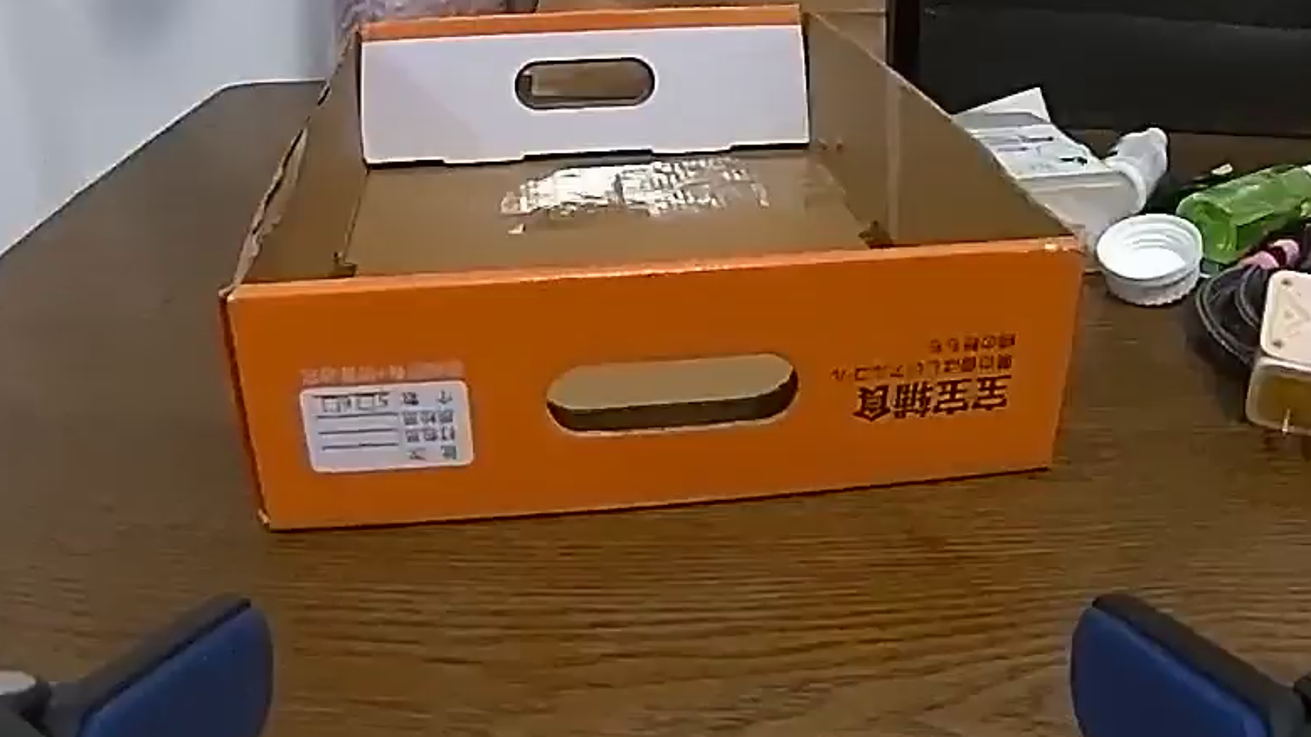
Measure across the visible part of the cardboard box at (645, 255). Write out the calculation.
True span ~ 22.9 cm
Endpoints: (234, 285), (1063, 225)
Span in the image = sqrt((1063 - 234)**2 + (285 - 225)**2) = 831 px
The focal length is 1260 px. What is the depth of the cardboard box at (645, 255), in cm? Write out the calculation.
Depth = focal length * true span / span in the image = 1260 * 22.9 / 831 = 34.7 cm
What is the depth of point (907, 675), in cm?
28.0
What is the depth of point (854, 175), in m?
0.564
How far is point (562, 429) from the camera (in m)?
0.329
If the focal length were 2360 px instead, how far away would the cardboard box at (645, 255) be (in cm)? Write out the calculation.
Depth = focal length * true span / span in the image = 2360 * 22.9 / 831 = 65.0 cm
